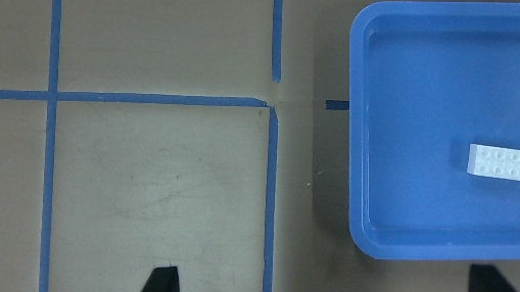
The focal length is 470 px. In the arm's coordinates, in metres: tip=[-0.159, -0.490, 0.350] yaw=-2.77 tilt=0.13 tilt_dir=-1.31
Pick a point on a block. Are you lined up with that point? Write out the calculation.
Block: at (510, 164)
Where the gripper would land: (296, 159)
Offset right in the image ≈ 0.225 m
Offset up in the image ≈ -0.005 m
Image right, in the arm's axes = (cos(yaw), sin(yaw)) = (cos(-2.77), sin(-2.77)) = (-0.932, -0.363)
Image up, in the arm's axes = (-sin(yaw), cos(yaw)) = (0.363, -0.932)
Move = offset right × image right + offset up × image up = 0.225 × (-0.932, -0.363) + (-0.005) × (0.363, -0.932) = (-0.212, -0.077) m
Target = tip + move = (-0.159, -0.490) + (-0.212, -0.077) = (-0.371, -0.567) m
Length of the move = √((-0.212)² + (-0.077)²) = 0.226 m
Lined up (within 0.02 m)? 0.226 ≥ 0.02, so no
